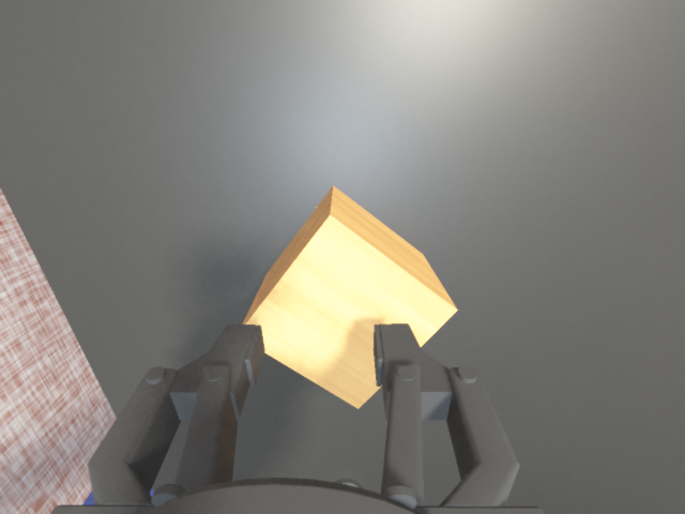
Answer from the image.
- closest to lens, the spot at column 681, row 67 or the cube at column 345, row 297: cube at column 345, row 297
- the spot at column 324, row 329 depth (m): 0.130
- Distance (the cube at column 345, row 297, the spot at column 170, row 278) (m): 0.109
- deeper of the spot at column 33, row 504 and the spot at column 335, row 285: spot at column 33, row 504
- distance from camera to the spot at column 542, row 174 (m): 0.167
